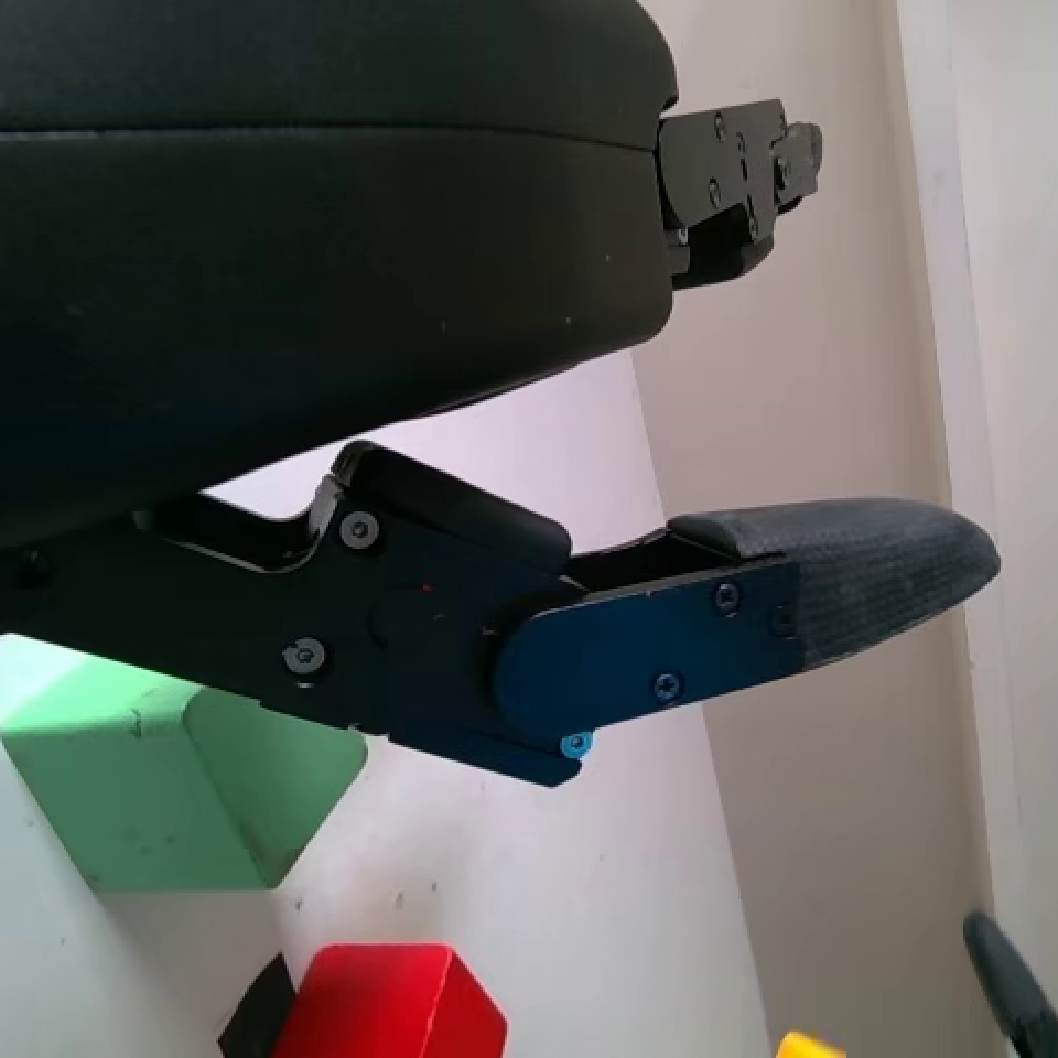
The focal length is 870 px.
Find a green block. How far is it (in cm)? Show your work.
Pixel: (170, 763)
Edges: (5, 748), (313, 832)
Size in pixels = √((313 - 5)² + (832 - 748)²) = 319 px
True size ≈ 6.4 cm
Distance = focal length × true size / size in pixels = 870 × 6.4 / 319 = 17.5 cm
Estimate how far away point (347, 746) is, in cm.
20.2
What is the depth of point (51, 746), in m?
0.171
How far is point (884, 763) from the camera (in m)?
0.707
